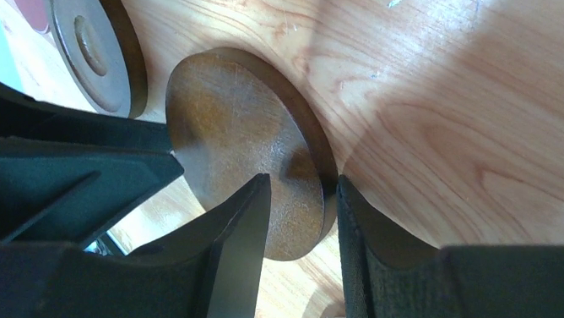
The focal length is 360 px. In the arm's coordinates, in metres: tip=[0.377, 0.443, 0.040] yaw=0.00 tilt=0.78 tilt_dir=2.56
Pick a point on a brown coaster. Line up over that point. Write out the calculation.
Brown coaster: at (242, 122)
Where the gripper would land: (301, 179)
Error right in the picture ≈ -0.033 m
Error up in the picture ≈ 0.016 m
Picture right, in the arm's axes = (cos(yaw), sin(yaw)) = (cos(0.00), sin(0.00)) = (1.000, 0.000)
Picture up, in the arm's axes = (-sin(yaw), cos(yaw)) = (0.000, 1.000)
Move = error right × picture right + error up × picture up = -0.033 × (1.000, 0.000) + 0.016 × (0.000, 1.000) = (-0.033, 0.016) m
Target = tip + move = (0.377, 0.443) + (-0.033, 0.016) = (0.344, 0.459) m
Length of the move = √((-0.033)² + 0.016²) = 0.037 m
Lined up before moving (within 0.02 m)? 0.037 ≥ 0.02, so no
